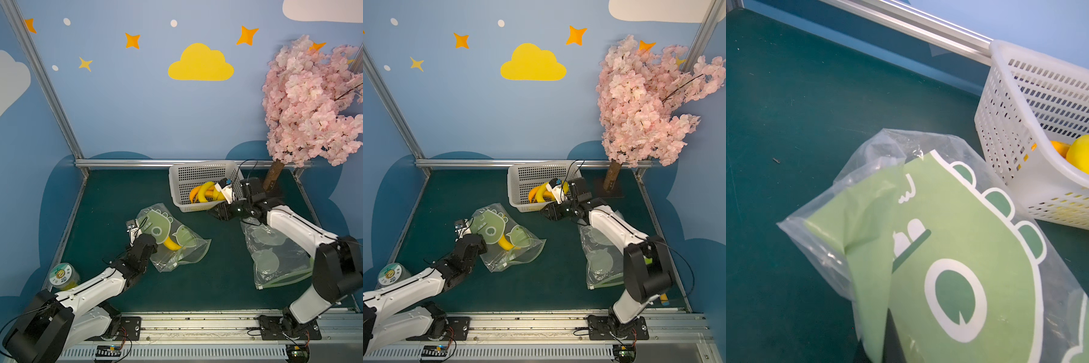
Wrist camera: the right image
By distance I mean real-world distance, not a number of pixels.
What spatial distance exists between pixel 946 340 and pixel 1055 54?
503 mm

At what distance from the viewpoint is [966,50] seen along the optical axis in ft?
1.216

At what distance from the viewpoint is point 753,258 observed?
0.503 ft

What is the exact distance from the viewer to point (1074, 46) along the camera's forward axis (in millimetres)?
420

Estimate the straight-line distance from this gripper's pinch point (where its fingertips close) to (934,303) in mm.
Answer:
38

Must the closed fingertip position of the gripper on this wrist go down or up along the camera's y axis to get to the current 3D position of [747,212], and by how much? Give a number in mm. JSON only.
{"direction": "up", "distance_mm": 27}

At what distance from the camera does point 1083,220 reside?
0.912 ft

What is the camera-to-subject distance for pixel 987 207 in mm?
156

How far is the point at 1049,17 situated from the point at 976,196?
0.411 meters

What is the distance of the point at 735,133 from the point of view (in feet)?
0.684

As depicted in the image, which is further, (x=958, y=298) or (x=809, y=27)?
(x=809, y=27)

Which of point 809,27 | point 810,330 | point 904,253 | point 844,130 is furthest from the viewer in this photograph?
point 809,27

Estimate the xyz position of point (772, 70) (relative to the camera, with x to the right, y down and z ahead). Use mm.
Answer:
(-203, -157, 285)

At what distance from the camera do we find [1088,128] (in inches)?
16.74

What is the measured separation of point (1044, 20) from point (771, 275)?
1.776ft

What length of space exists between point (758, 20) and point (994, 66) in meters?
0.412

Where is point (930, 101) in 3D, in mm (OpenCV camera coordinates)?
(37, -129, 365)

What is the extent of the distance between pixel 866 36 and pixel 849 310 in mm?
415

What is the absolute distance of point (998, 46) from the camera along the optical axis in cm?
32.7

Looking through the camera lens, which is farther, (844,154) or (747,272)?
(844,154)

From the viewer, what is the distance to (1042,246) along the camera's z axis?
0.509 ft

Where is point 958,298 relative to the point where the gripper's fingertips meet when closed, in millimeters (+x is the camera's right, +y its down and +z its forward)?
(42, 11, 30)

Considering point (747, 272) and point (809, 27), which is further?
point (809, 27)

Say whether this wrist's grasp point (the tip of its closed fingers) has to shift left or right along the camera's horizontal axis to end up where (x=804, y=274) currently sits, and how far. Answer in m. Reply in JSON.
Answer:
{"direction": "left", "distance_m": 0.075}

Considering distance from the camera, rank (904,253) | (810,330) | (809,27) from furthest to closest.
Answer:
(809,27) → (810,330) → (904,253)

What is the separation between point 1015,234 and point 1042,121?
343 mm

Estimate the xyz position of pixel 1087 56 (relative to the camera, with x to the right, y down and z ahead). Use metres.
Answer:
(0.324, -0.214, 0.428)
